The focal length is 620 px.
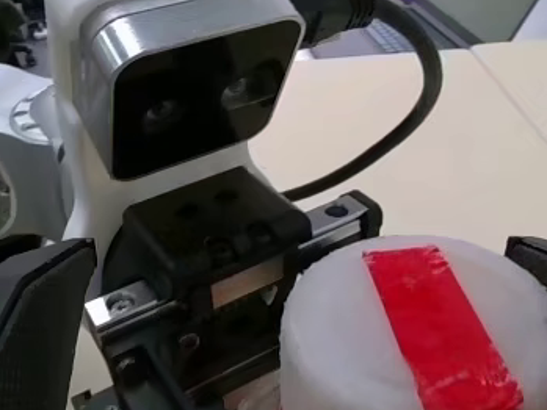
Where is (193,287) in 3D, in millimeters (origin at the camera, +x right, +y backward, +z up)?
(-17, -130, -18)

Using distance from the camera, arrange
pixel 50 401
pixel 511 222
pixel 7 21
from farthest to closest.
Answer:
1. pixel 7 21
2. pixel 511 222
3. pixel 50 401

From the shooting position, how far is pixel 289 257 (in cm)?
14.1

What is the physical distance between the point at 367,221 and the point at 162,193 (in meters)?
0.05

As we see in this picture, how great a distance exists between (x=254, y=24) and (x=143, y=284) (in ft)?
0.21

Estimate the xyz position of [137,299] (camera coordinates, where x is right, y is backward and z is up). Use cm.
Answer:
(-3.0, -13.5, -2.1)

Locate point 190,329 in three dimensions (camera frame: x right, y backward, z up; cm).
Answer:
(-1.8, -13.6, -2.8)

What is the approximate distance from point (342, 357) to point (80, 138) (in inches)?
3.17

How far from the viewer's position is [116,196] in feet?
0.48

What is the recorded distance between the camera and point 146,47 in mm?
104

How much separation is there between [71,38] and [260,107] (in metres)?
0.04

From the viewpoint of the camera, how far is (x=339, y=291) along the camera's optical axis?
0.292 feet

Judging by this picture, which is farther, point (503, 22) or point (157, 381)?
point (503, 22)

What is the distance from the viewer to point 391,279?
3.53 inches

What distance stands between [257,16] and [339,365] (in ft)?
0.22

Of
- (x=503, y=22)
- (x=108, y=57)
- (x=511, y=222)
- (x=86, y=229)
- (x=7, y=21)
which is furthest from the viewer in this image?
(x=503, y=22)

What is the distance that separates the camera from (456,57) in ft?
2.14

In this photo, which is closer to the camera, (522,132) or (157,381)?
(157,381)

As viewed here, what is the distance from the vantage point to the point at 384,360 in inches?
3.10

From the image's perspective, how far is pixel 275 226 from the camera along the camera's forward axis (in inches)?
5.47

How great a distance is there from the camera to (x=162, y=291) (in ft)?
0.44

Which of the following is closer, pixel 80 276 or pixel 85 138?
pixel 80 276

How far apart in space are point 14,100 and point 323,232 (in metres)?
0.13
